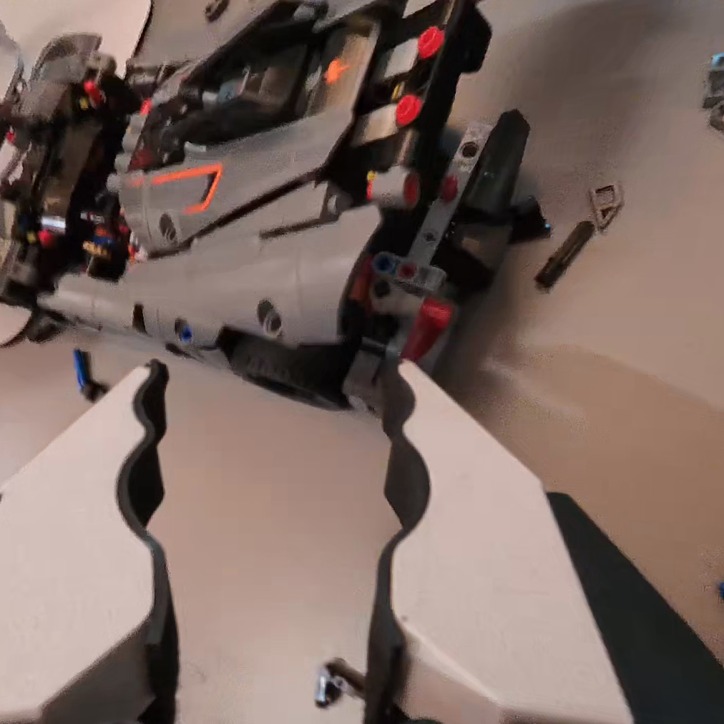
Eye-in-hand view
The real-world distance between pixel (275,384) and pixel (505,316) is approximately 3.3 inches.
The real-world distance between pixel (176,278) and pixel (197,47) is approximately 4.9 inches.
The real-world distance between pixel (106,421) and pixel (230,17) is approximately 10.9 inches.
